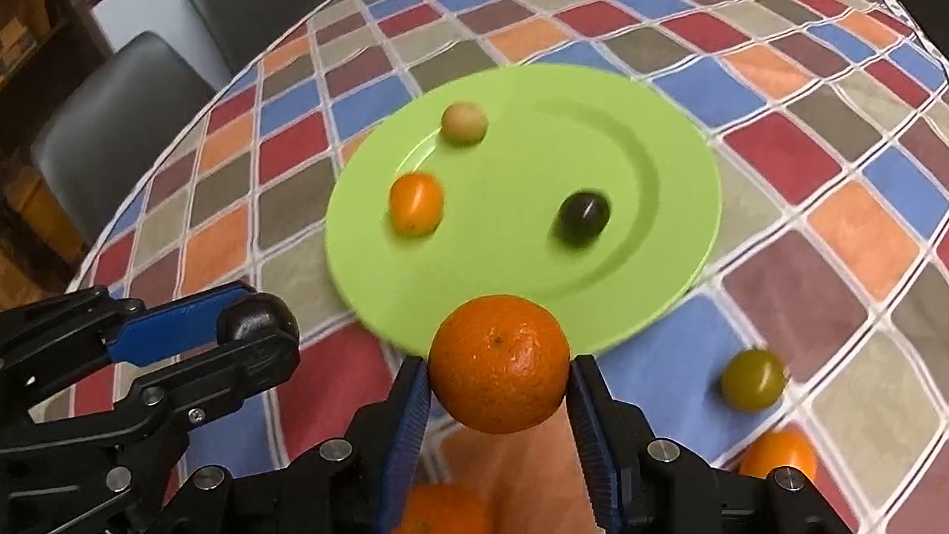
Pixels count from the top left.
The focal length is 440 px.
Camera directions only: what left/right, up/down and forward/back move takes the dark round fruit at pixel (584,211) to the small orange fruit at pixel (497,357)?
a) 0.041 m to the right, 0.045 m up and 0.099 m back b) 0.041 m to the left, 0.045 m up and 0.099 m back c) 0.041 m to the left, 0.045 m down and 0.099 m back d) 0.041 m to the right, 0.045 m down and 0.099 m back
c) 0.041 m to the left, 0.045 m down and 0.099 m back

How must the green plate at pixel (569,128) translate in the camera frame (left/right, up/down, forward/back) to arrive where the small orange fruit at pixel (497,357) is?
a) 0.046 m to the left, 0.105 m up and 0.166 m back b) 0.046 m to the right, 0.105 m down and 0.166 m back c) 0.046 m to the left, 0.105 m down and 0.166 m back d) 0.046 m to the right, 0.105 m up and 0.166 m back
c) 0.046 m to the left, 0.105 m down and 0.166 m back

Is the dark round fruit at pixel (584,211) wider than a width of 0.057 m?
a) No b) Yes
a) No

